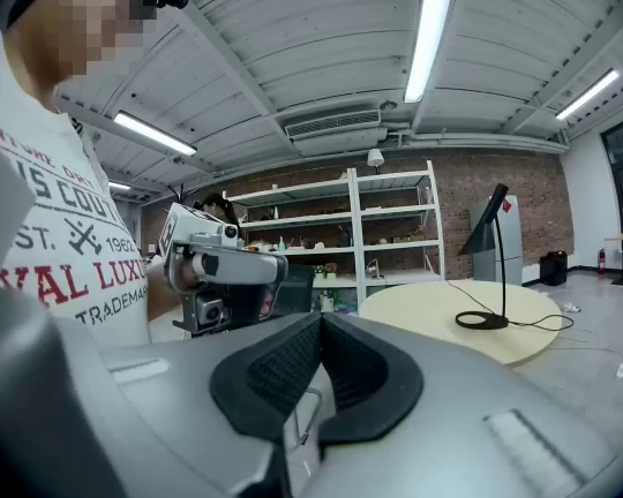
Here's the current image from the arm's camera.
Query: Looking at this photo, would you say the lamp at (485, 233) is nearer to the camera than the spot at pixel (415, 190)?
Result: Yes.
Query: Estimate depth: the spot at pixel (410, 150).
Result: 233.0 centimeters.
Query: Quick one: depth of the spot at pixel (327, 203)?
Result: 268.2 centimeters.
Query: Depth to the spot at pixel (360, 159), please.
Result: 252.4 centimeters.
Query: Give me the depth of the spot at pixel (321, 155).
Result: 259.4 centimeters.
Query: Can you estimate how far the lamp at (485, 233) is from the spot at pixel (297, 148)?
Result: 259.8 centimeters.
